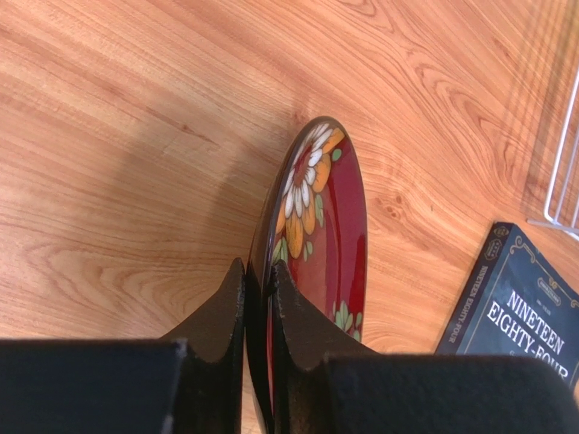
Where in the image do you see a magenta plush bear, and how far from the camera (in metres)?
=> no magenta plush bear visible
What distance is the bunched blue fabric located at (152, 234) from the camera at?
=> not in this picture
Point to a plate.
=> (319, 235)
